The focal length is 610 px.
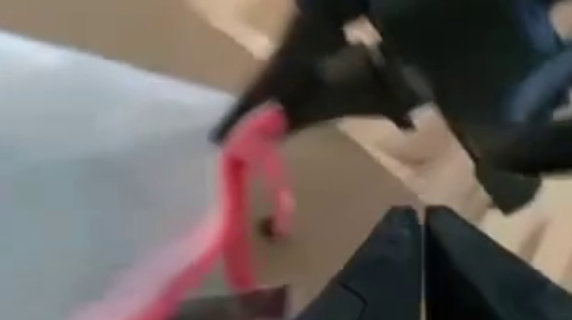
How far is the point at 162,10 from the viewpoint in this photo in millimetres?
386

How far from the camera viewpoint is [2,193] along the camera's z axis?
0.285 meters

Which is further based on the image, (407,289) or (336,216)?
(336,216)

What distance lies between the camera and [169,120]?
1.075 ft

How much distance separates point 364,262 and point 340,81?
0.518ft

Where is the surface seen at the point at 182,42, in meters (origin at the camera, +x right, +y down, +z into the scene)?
(-0.061, -0.071, 0.371)

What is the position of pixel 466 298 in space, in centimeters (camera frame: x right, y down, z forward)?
(2.1, 1.6, 6.9)

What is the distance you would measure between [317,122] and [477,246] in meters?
0.164

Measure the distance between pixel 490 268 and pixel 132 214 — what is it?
235 millimetres

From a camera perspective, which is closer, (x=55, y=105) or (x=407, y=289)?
(x=407, y=289)

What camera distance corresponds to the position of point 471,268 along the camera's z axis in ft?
0.254

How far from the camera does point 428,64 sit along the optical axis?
17.7 centimetres

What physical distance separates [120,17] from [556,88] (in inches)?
11.10

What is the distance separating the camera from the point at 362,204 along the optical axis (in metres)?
0.321

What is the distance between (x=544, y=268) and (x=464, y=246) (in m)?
0.259

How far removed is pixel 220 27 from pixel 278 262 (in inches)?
6.54

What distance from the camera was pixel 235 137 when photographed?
0.776ft

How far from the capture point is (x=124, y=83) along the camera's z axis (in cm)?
34.0

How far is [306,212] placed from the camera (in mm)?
312

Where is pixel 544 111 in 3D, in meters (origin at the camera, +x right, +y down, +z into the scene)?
(0.074, -0.014, 0.167)

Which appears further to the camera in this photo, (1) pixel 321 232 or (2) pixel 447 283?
(1) pixel 321 232

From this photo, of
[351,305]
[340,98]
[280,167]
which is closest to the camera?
[351,305]

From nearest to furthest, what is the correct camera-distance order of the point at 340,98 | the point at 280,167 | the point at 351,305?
the point at 351,305 < the point at 340,98 < the point at 280,167
